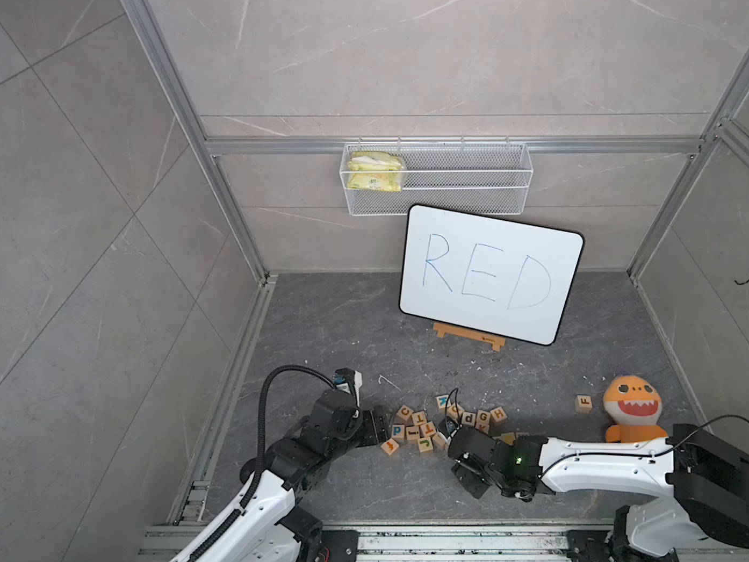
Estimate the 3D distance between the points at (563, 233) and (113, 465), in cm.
99.8
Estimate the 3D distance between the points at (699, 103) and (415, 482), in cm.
104.7
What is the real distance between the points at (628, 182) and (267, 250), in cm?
104.9
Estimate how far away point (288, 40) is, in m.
0.779
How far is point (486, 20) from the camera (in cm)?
75.4
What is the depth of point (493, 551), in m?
0.764
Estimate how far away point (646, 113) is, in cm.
90.0
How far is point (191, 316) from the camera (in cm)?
91.8
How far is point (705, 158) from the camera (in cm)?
94.8
